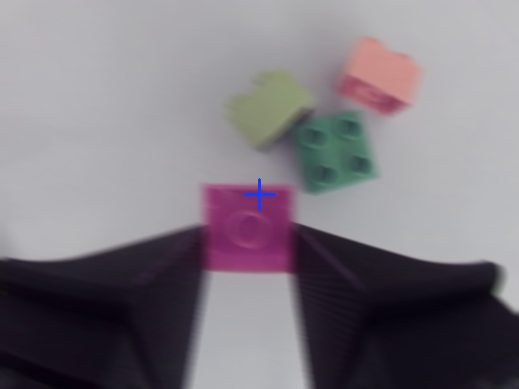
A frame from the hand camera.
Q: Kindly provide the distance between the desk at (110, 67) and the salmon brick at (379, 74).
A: ~15 centimetres
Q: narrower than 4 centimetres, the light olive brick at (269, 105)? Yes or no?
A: yes
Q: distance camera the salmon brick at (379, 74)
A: ~11 centimetres
